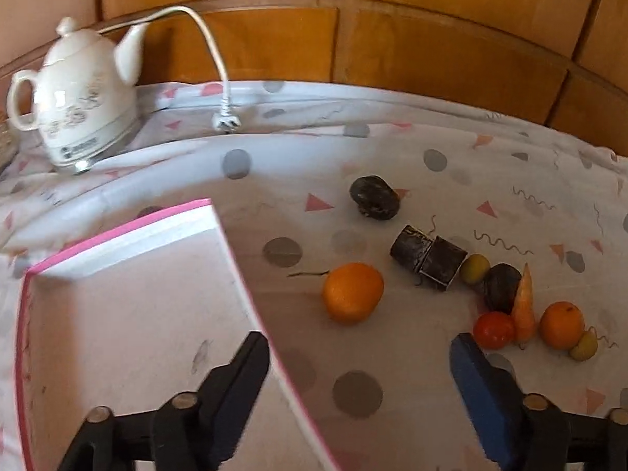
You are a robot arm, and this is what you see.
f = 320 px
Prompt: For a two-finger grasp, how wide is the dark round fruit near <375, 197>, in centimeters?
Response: 4.5cm.

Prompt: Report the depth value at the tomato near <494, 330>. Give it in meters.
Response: 0.201m.

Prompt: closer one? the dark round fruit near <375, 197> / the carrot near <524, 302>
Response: The carrot.

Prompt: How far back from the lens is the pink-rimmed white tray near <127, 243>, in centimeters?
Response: 19.9cm.

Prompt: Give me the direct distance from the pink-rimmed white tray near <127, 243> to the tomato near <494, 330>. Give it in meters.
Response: 0.277m.

